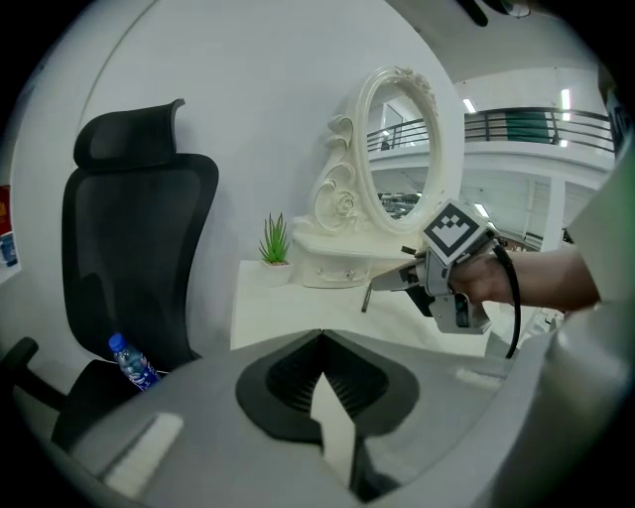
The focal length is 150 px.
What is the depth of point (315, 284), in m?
0.304
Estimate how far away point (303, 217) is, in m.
0.372
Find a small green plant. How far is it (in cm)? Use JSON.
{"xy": [274, 254], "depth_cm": 27.4}
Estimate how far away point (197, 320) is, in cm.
39.7
